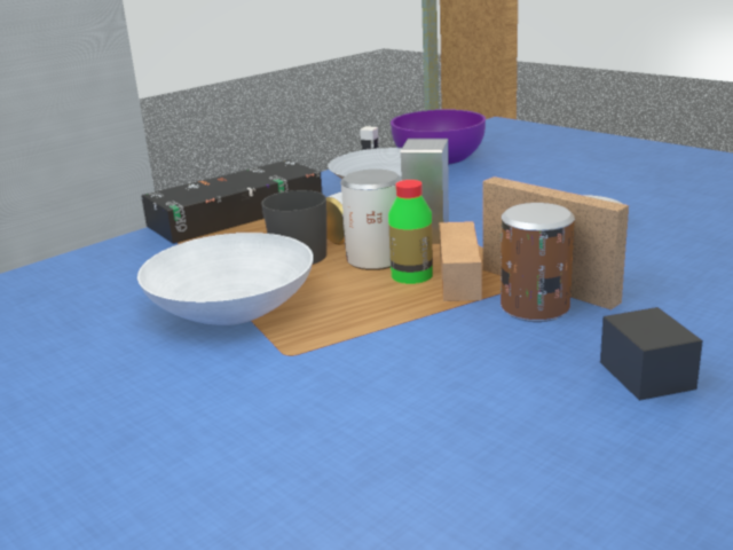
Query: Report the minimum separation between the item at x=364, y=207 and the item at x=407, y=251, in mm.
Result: approximately 7 mm
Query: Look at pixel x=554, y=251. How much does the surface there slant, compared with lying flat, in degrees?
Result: approximately 90 deg
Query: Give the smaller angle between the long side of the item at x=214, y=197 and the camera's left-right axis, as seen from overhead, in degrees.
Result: approximately 36 deg
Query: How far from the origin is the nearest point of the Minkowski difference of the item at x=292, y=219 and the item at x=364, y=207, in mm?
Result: approximately 24 mm
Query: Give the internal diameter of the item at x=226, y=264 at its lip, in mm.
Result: approximately 188 mm
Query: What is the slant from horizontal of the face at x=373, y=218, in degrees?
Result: approximately 90 deg
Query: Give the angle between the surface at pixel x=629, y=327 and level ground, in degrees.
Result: approximately 0 deg
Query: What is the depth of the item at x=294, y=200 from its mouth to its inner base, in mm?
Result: approximately 72 mm
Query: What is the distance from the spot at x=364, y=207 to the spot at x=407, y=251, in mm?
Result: approximately 76 mm
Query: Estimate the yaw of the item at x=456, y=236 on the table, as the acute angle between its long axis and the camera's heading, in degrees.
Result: approximately 4 deg
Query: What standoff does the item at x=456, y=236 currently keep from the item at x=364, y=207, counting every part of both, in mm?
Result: approximately 45 mm
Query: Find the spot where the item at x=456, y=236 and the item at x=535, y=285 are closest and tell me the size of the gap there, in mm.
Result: approximately 23 mm
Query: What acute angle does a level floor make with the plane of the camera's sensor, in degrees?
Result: approximately 66 deg
